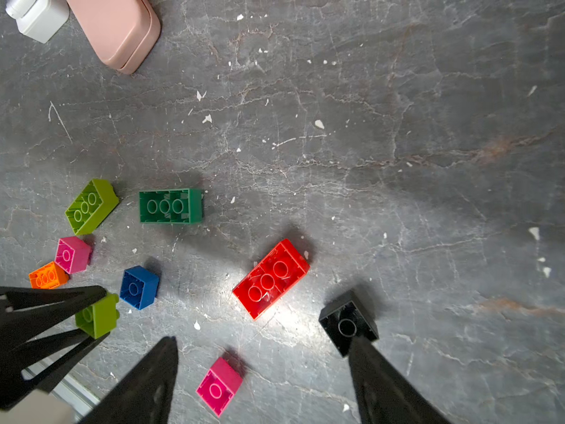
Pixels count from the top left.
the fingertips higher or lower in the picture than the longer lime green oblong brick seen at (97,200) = lower
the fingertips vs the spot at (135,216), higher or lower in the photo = lower
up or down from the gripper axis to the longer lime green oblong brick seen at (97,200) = down
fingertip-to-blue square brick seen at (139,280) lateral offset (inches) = left by 6
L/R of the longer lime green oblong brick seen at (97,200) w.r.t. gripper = left
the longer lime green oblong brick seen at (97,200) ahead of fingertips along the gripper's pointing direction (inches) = 7
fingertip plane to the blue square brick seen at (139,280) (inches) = 6
